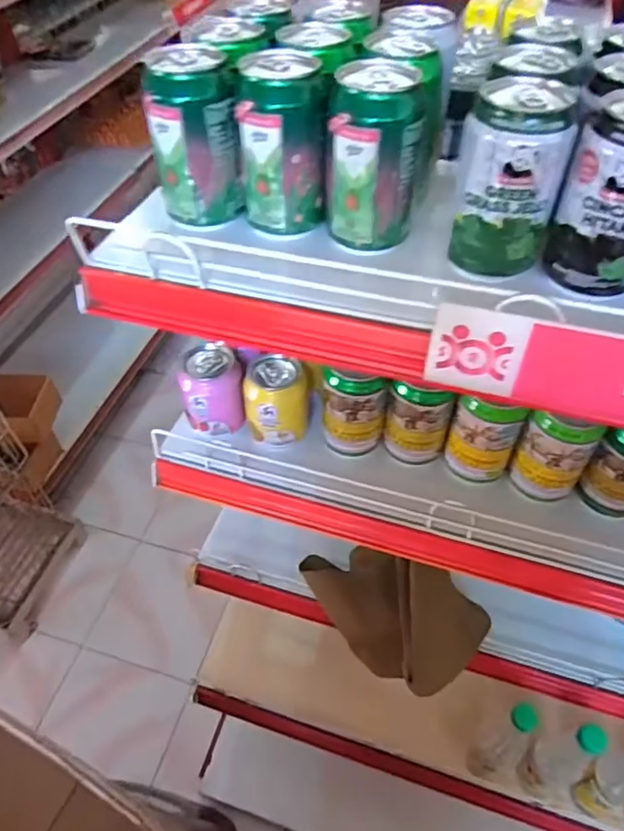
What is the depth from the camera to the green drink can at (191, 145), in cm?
42.3
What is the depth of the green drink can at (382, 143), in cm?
40.0
